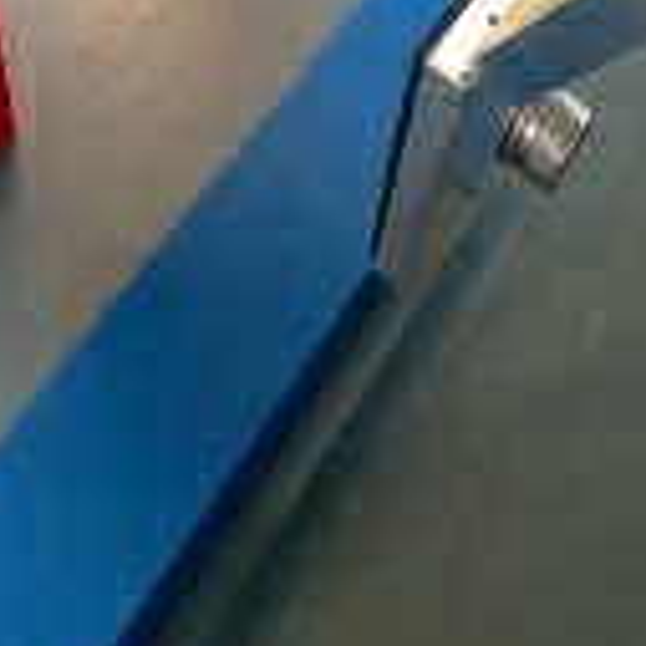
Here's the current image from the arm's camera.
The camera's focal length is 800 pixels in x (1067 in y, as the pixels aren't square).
**Distance of pixel column 475, row 623 from the lens (centimeters)?**
13.9 cm

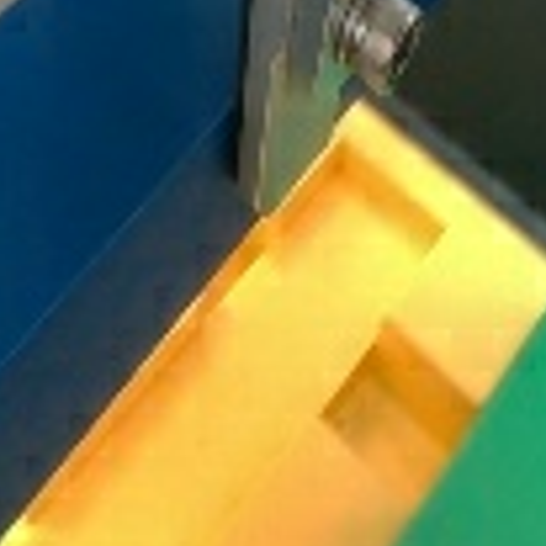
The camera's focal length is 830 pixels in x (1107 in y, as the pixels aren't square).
**Distance of pixel column 474, row 273 from the lens (centimeters)?**
25.8 cm

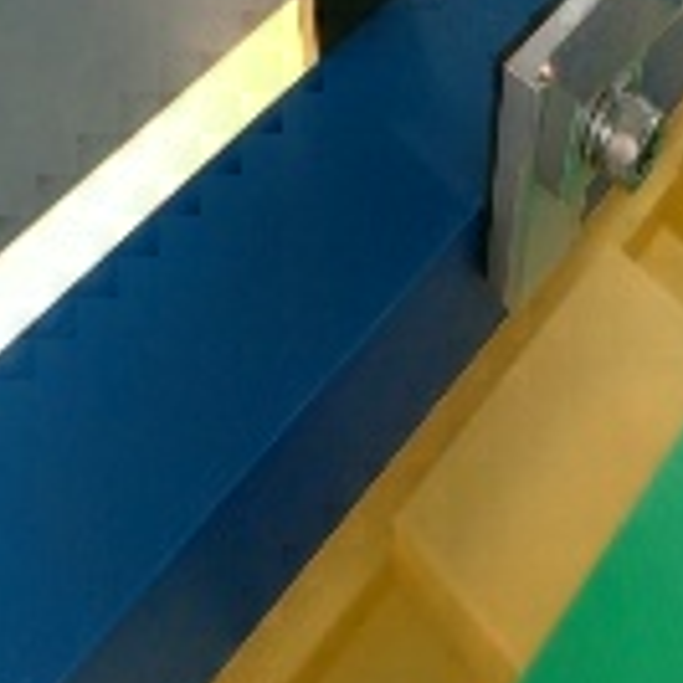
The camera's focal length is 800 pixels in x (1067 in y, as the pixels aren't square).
**Distance of pixel column 521, row 362 from the lens (centimeters)?**
16.4 cm

